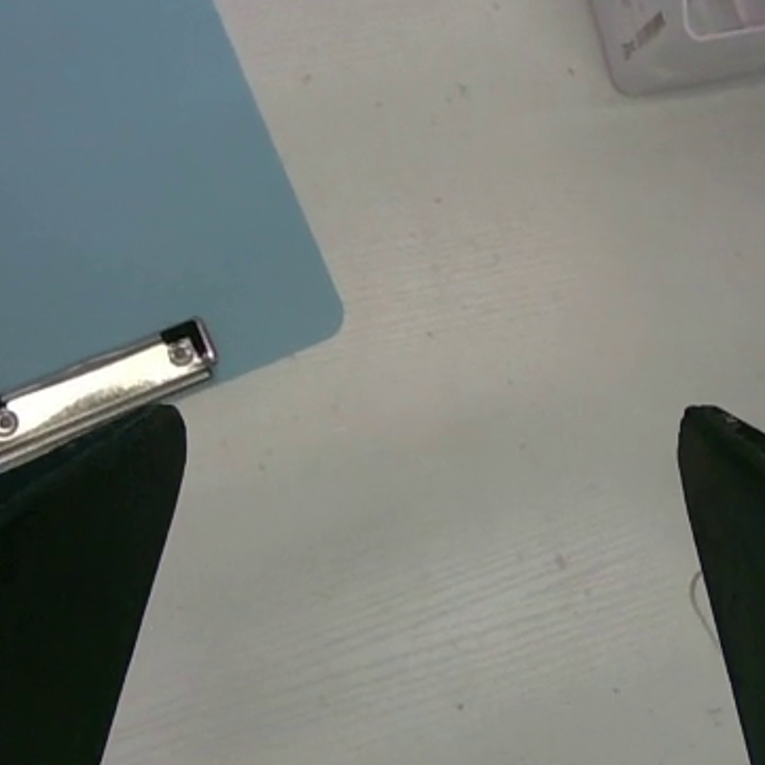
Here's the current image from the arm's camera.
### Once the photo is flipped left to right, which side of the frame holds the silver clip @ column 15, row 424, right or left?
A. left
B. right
B

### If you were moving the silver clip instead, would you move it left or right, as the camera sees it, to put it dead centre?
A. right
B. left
A

